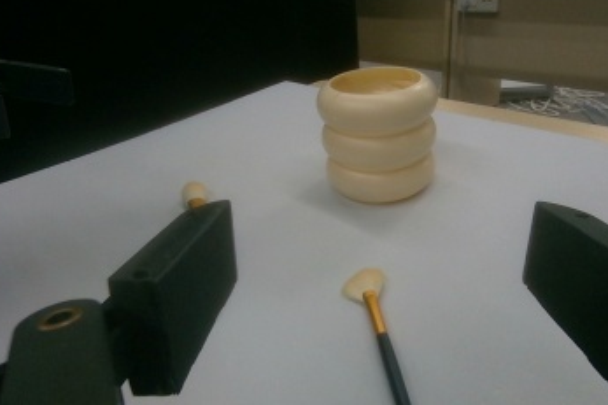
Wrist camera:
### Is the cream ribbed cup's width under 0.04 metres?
nope

